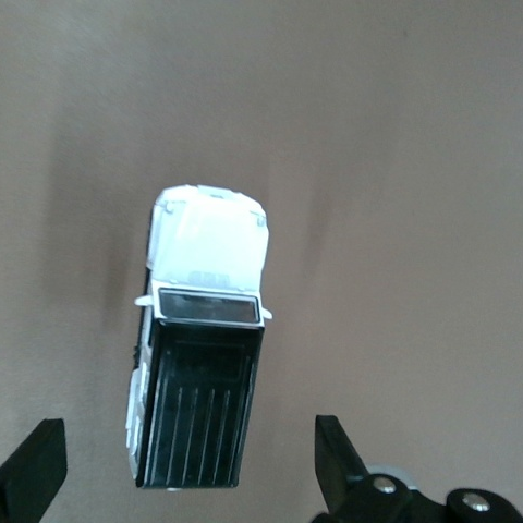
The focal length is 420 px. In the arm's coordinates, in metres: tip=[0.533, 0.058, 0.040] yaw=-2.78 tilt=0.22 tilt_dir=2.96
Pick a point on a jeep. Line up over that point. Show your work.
Jeep: pixel (198, 365)
Spot straight below the gripper: (192, 425)
Offset right in the picture ~ 0.003 m
Offset up in the picture ~ 0.025 m
Picture right, in the arm's axes = (cos(yaw), sin(yaw)) = (cos(-2.78), sin(-2.78)) = (-0.935, -0.354)
Picture up, in the arm's axes = (-sin(yaw), cos(yaw)) = (0.354, -0.935)
Move = offset right * picture right + offset up * picture up = 0.003 * (-0.935, -0.354) + 0.025 * (0.354, -0.935) = (0.006, -0.024) m
Goal = tip + move = (0.533, 0.058) + (0.006, -0.024) = (0.539, 0.034) m
Distance to move = sqrt(0.006**2 + (-0.024)**2) = 0.025 m
Lined up before moving (within 0.02 m)? 0.025 >= 0.02, so no
